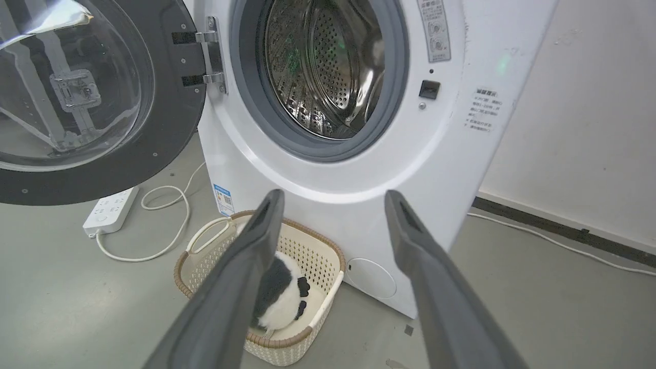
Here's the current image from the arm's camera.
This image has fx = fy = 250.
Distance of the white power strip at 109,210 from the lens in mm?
Somewhere near 768 millimeters.

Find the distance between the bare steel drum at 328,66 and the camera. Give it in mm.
Approximately 756 millimeters.

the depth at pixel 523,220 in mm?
I'd say 812 millimeters.

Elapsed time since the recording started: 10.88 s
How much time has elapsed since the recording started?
10.88 s

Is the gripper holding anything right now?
No, nothing is between its fingers

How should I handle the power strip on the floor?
Keep it dry and away from water

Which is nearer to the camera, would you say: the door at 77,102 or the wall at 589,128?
Closer: the door

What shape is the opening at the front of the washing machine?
Round

